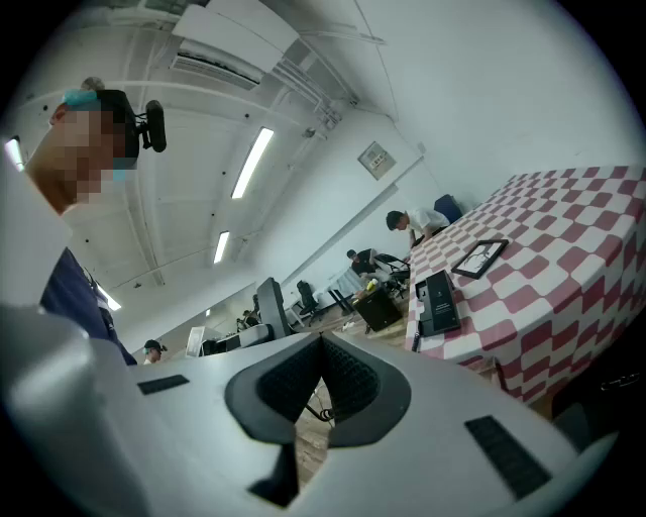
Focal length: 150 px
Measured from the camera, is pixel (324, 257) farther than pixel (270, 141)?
Yes
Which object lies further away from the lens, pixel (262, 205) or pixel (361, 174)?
Pixel (262, 205) sits farther back.
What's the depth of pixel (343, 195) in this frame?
That's 286 cm.
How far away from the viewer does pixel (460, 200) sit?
Pixel (460, 200) sits about 179 cm away.
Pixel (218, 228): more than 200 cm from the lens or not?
Yes
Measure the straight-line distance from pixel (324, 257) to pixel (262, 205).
roughly 201 cm
